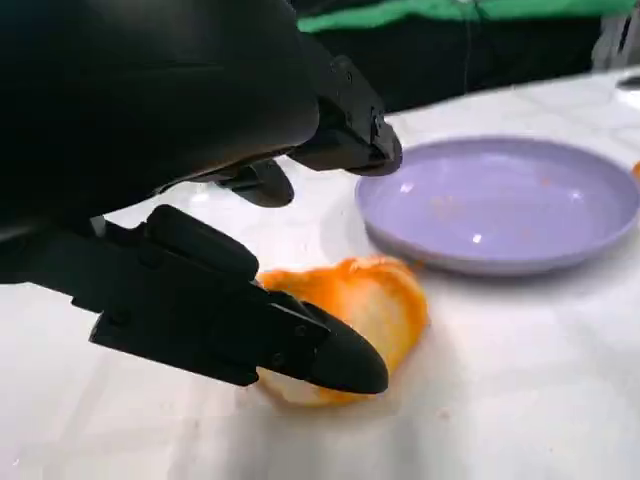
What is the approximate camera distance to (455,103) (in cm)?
57.7

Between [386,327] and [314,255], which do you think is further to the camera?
[314,255]

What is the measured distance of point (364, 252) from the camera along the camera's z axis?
0.944ft

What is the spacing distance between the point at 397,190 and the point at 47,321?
11.31 inches

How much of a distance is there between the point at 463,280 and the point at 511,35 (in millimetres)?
813

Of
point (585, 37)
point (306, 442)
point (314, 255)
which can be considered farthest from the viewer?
point (585, 37)

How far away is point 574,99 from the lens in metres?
0.522

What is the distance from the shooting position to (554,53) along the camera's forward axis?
862mm

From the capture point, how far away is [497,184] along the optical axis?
13.31 inches

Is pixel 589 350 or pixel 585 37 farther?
pixel 585 37

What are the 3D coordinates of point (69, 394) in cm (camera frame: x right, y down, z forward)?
(-13.8, 8.3, 21.0)

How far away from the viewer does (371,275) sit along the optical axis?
199 millimetres

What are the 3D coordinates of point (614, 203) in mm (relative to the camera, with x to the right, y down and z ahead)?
(202, -27, 272)

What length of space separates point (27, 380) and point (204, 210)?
20.0 centimetres

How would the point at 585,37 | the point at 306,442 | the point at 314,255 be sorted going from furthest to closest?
the point at 585,37 → the point at 314,255 → the point at 306,442

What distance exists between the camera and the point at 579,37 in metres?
0.847

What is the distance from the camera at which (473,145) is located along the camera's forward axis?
0.377 meters

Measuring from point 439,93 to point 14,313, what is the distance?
34.16 inches

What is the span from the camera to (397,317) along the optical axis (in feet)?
0.630

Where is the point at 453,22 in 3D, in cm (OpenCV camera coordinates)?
(26.7, -45.8, 81.2)

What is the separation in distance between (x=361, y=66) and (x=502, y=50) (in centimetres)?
30.9

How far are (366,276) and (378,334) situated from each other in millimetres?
30

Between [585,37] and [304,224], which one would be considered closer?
[304,224]
